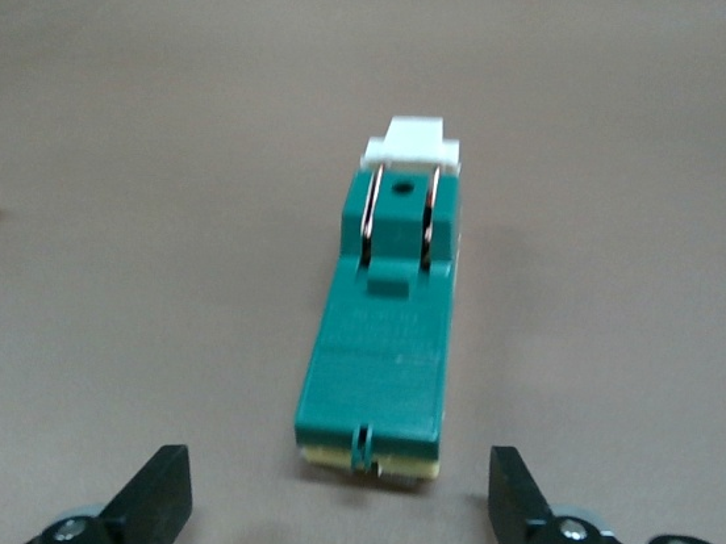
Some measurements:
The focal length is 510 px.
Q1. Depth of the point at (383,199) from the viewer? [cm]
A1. 18.8 cm

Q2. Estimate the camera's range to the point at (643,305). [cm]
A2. 20.1 cm

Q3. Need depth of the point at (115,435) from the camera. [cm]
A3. 18.2 cm

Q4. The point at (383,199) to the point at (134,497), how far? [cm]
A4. 12.2 cm

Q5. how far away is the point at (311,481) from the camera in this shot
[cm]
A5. 16.4 cm

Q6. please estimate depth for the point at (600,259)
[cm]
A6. 22.1 cm

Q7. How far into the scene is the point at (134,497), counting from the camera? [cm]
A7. 12.1 cm

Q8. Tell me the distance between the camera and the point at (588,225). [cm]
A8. 23.7 cm

